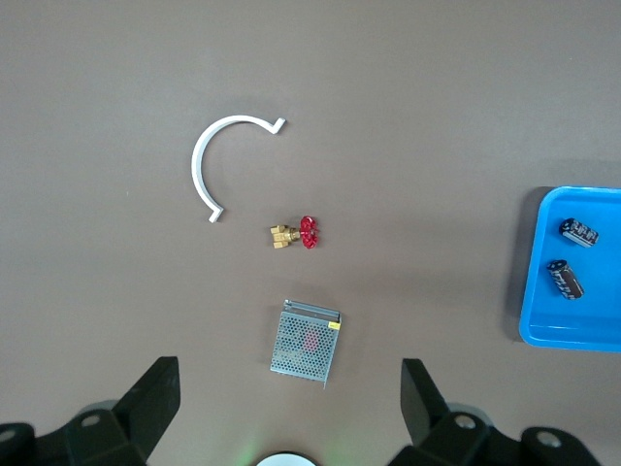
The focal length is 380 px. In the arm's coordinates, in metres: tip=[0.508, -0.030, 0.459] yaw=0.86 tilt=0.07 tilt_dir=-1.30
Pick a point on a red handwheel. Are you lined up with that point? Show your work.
Red handwheel: pixel (309, 233)
Where the gripper would land: (319, 233)
Offset right in the picture ≈ -0.014 m
Offset up in the picture ≈ 0.006 m
Picture right, in the arm's axes = (cos(yaw), sin(yaw)) = (cos(0.86), sin(0.86)) = (0.652, 0.758)
Picture up, in the arm's axes = (-sin(yaw), cos(yaw)) = (-0.758, 0.652)
Move = offset right × picture right + offset up × picture up = -0.014 × (0.652, 0.758) + 0.006 × (-0.758, 0.652) = (-0.014, -0.007) m
Goal = tip + move = (0.508, -0.030) + (-0.014, -0.007) = (0.494, -0.037) m
Length of the move = √((-0.014)² + (-0.007)²) = 0.016 m
Lined up (within 0.02 m)? 0.016 < 0.02, so yes
